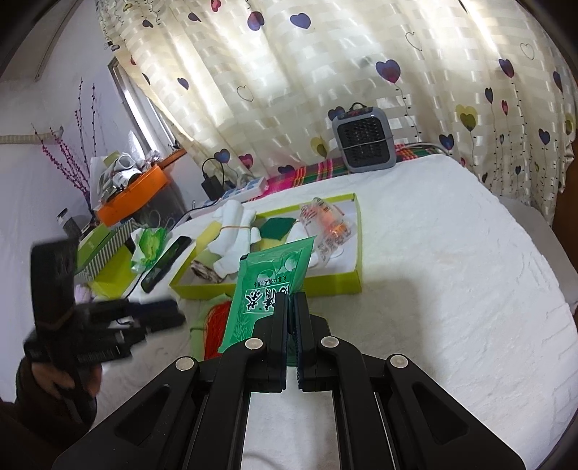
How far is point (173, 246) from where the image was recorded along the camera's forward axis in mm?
484

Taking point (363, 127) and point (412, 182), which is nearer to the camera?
point (412, 182)

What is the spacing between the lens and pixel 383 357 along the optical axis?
0.152m

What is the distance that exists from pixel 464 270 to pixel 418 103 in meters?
0.459

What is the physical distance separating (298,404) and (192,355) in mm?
151

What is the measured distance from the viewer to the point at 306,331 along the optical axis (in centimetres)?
8.4

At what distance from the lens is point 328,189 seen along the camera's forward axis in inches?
16.98

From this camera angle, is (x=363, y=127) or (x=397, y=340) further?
(x=363, y=127)

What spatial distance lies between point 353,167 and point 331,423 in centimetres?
44.4

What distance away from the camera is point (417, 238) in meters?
0.235

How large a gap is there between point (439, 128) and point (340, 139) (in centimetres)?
27.2

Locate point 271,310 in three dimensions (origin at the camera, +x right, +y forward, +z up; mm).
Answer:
(-9, 128, -41)

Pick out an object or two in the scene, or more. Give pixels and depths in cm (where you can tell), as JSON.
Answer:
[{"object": "white bedspread", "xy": [452, 289], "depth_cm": 16.6}, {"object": "green packet", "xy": [269, 289]}]

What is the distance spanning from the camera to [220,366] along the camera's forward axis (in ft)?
0.205

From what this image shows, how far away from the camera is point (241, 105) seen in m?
0.484

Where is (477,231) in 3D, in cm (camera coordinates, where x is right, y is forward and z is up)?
(23.0, 19.6, 1.3)

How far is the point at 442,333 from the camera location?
0.464 feet
